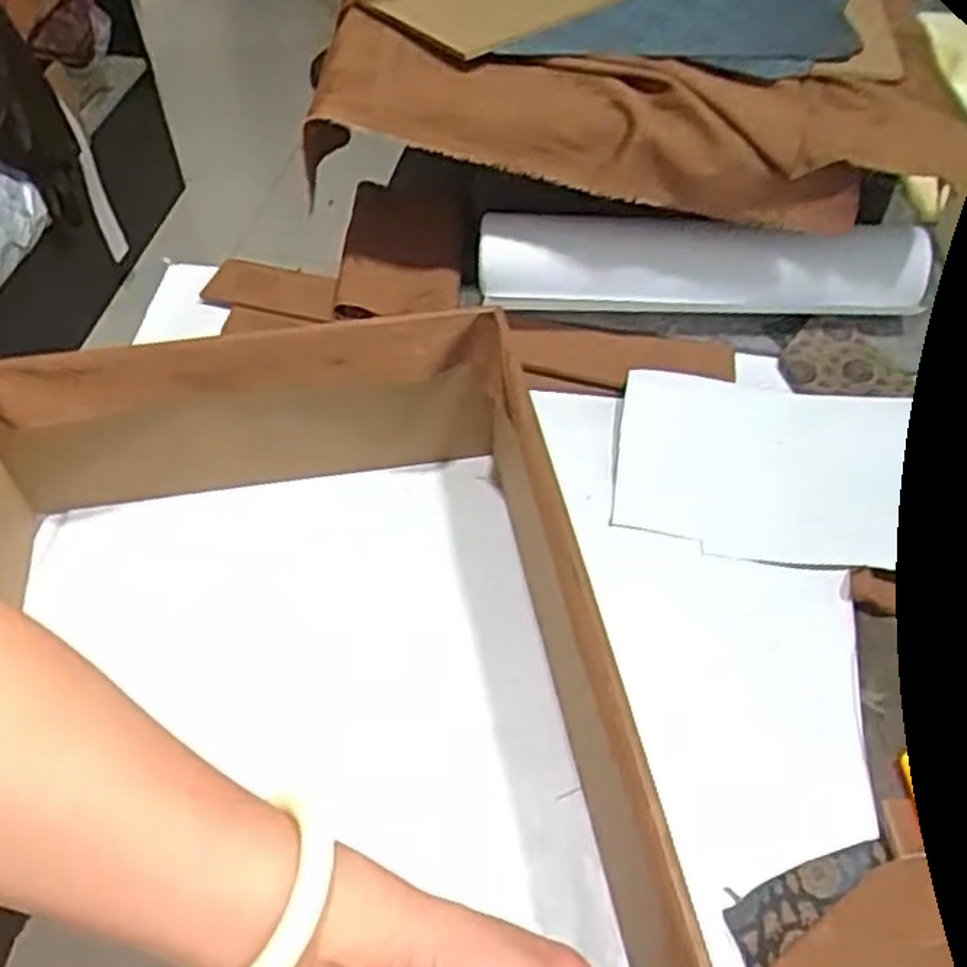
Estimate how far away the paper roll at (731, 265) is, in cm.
76.3
